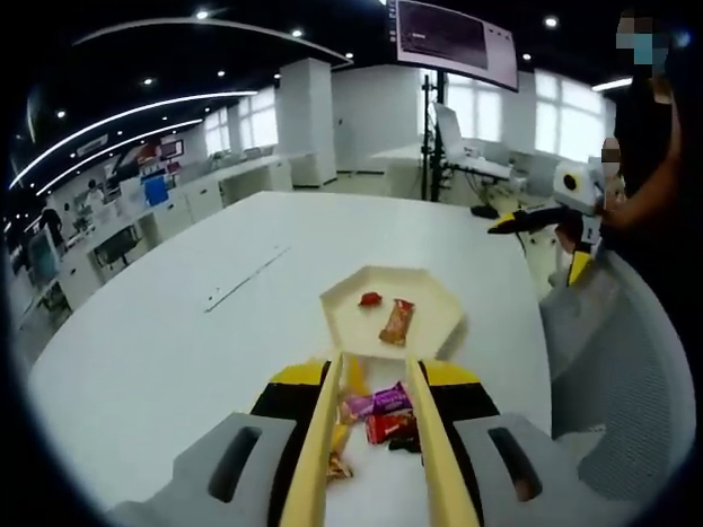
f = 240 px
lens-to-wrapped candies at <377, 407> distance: 0.7 feet.
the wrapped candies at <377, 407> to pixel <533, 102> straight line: 16.4 feet.
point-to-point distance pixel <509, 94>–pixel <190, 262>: 16.2 feet.
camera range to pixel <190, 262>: 1.9 feet.
